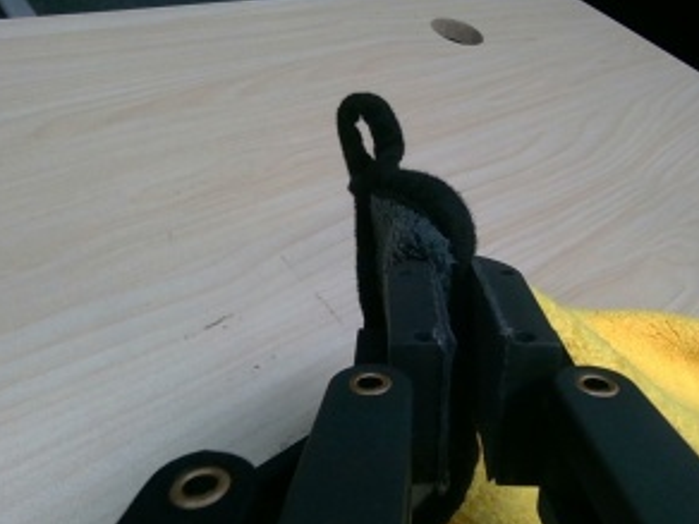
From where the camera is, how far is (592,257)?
0.950ft

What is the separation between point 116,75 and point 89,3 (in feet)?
5.49

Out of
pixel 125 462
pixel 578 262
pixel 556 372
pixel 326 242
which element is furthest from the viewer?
pixel 578 262

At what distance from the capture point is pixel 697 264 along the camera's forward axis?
0.996ft

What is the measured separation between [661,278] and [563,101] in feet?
0.61

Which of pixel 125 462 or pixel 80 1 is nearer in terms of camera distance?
pixel 125 462

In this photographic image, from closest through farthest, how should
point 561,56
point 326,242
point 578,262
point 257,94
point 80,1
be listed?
1. point 326,242
2. point 578,262
3. point 257,94
4. point 561,56
5. point 80,1

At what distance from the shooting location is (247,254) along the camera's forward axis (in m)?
0.25

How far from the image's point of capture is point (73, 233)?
0.24 metres

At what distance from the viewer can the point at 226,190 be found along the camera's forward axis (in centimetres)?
27.3

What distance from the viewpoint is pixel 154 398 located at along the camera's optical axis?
0.20 metres

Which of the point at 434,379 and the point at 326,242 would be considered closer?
the point at 434,379

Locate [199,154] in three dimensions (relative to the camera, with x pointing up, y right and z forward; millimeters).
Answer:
(58, -79, 288)

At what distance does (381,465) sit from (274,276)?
19.0 cm

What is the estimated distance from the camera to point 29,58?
0.32 metres

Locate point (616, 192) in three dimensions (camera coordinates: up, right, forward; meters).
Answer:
(0.048, 0.183, 0.339)

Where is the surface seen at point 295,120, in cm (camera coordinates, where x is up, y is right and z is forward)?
(8.6, -3.2, 32.3)

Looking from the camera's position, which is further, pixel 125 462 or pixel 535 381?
pixel 125 462

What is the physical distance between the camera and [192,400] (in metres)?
0.20

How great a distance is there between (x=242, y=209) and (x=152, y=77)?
12.3cm

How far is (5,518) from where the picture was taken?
165 mm

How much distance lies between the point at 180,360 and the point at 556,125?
0.32 m

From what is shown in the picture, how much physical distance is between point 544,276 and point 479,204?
5.9 cm
